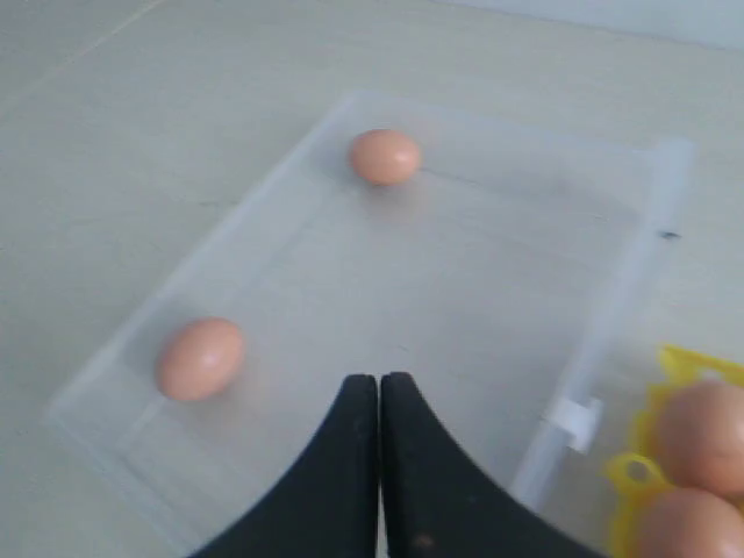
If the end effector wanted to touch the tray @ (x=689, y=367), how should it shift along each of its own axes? 16.4cm right, 8.4cm down, 15.6cm forward
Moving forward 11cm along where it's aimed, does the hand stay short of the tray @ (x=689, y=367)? Yes
